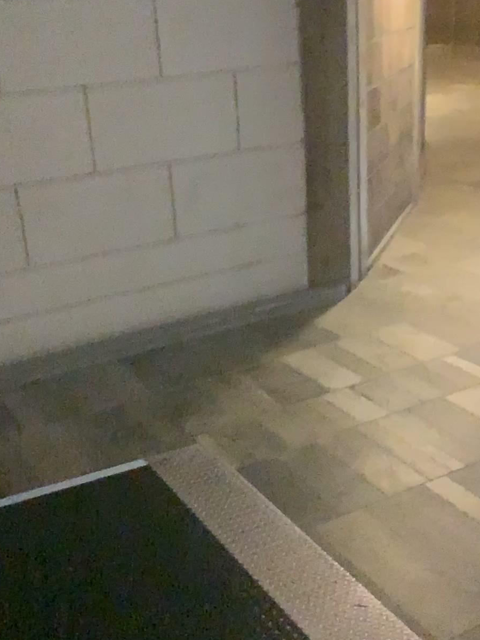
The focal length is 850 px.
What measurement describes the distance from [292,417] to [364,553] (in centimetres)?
91

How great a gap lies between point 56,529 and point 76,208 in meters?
1.78

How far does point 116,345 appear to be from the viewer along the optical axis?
4.22m

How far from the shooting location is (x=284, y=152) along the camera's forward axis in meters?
4.50

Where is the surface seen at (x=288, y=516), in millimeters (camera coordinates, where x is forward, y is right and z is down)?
(2752, 157, 636)

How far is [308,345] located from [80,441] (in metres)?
1.27

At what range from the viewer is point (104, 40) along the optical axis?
3857 mm

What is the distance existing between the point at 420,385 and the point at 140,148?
1.74 meters

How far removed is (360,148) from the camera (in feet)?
15.6

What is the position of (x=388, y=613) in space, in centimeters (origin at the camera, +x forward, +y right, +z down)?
(230, 40, 79)

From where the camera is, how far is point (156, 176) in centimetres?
418

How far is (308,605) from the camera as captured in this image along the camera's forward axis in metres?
2.34

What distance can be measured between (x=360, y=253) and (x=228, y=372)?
4.79 feet

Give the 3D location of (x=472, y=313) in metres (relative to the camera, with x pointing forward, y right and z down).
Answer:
(4.31, 1.18, -0.04)

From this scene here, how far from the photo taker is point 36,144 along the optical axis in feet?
12.6

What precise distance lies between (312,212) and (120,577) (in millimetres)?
2687

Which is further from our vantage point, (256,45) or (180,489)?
(256,45)

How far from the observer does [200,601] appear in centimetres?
236

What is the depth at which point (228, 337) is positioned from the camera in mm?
4237
